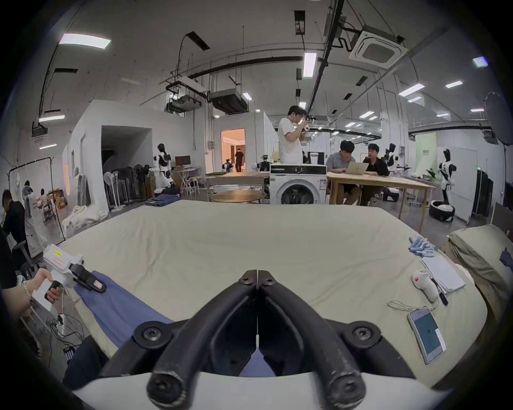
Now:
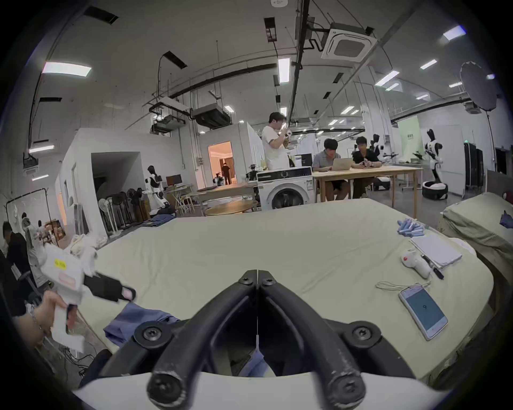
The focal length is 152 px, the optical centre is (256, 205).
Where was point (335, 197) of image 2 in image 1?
[344, 201]
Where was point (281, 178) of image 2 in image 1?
[294, 173]
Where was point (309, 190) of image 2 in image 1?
[321, 190]
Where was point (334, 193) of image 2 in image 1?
[344, 196]
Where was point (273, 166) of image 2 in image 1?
[286, 160]
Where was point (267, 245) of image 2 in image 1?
[277, 243]
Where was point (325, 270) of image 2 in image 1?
[338, 280]
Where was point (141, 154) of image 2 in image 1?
[152, 131]
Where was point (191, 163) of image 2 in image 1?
[202, 146]
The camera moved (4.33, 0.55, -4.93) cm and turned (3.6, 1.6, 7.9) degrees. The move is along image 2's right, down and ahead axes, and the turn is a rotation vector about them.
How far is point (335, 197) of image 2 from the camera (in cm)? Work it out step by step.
Same point in image 1: (344, 201)
Lens distortion: too large to triangulate
Depth by eye ≈ 211.8 cm
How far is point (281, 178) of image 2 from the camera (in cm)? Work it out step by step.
Same point in image 1: (294, 173)
Lens distortion: small
Corrected for the turn = (294, 173) rotated by (-3.6, -1.6, -7.9) degrees = (285, 178)
Shift in x = 285 − 281 = 4 px, too small to triangulate
Depth by eye ≈ 153.2 cm
